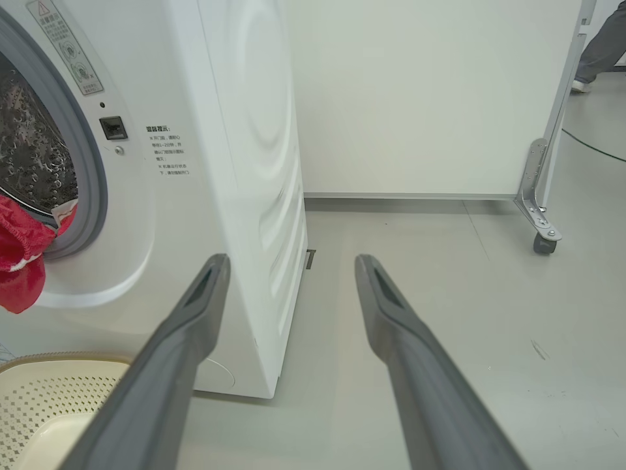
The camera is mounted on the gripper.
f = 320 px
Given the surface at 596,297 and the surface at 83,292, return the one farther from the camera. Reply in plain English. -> Ranking the surface at 596,297 and the surface at 83,292 by depth, the farther comes out as the surface at 596,297.
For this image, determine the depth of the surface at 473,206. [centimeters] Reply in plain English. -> The range from the camera to the surface at 473,206 is 100.5 centimeters.
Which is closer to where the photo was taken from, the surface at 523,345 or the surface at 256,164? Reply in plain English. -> The nearer to the camera, of the surface at 523,345 and the surface at 256,164, is the surface at 256,164.
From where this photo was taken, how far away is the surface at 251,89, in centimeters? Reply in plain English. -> The photo places the surface at 251,89 at a depth of 39.0 centimeters.
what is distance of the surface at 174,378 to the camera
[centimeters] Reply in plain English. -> Looking through the camera, the surface at 174,378 is about 6.1 centimeters away.
